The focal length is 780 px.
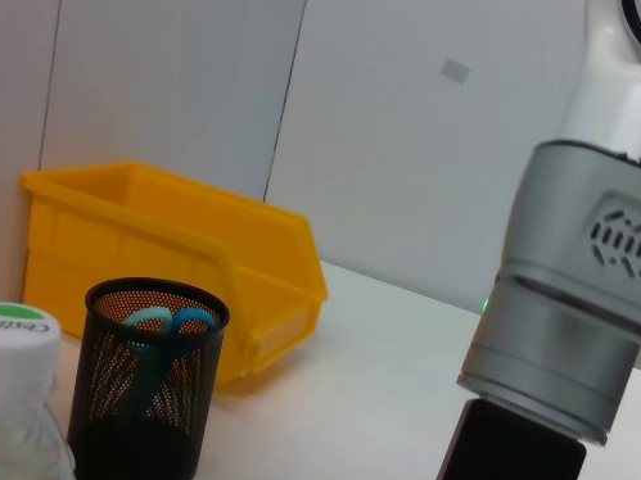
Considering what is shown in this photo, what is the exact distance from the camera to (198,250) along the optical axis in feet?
1.802

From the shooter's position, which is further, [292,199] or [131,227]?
[292,199]

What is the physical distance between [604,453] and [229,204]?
1.218ft

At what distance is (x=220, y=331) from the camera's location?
0.446 metres

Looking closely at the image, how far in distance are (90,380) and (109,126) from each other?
30.2 cm

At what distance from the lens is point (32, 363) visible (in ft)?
0.721

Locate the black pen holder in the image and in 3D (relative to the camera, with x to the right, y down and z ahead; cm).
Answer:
(140,411), at (-10.0, 9.5, 43.8)

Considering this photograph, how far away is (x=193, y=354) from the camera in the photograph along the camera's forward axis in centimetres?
43.5

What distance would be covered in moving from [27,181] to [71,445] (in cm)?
22.8

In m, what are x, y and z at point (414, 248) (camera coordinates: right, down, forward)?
(0.112, 0.010, 0.936)

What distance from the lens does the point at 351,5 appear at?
0.909 metres

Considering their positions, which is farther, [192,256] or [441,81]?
[441,81]

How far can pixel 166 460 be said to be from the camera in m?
0.452

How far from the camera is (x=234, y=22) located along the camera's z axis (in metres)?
0.804

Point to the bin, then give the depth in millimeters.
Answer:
(170, 252), 560 millimeters

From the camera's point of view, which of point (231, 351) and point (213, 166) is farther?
point (213, 166)

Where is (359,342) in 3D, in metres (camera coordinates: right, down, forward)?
(0.037, 0.097, 0.745)

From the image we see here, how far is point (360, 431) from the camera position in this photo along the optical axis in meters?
0.581

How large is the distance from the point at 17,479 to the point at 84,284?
385mm
